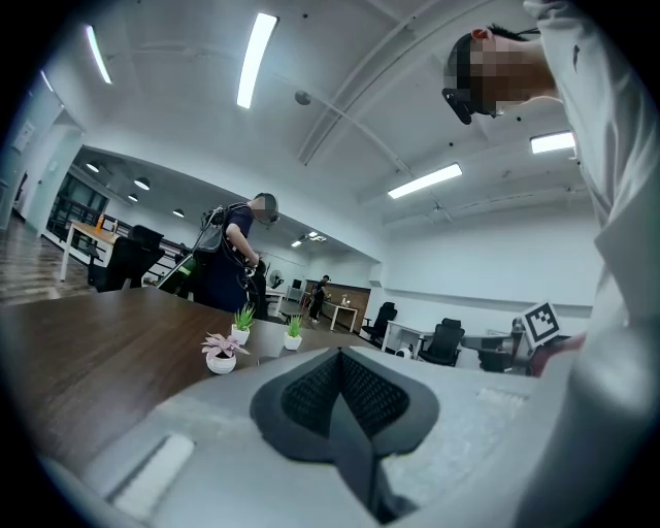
Question: camera to the spot at pixel (355, 250) distance pls
Measure in m. Round it.
Answer: 3.6

Question: Can you tell how far the spot at pixel (204, 204) is from the camera, in m? Round it.
Answer: 4.2

Question: Q: distance between the spot at pixel (459, 229) and the spot at pixel (356, 131), in m? Round it.
Answer: 2.5

Question: Of the two, the spot at pixel (383, 230) and the spot at pixel (441, 210), which is closest to the camera?
Answer: spot at pixel (441, 210)

Question: Could you estimate how far the spot at pixel (459, 229) is from the camera, in m? Round it.
Answer: 2.4

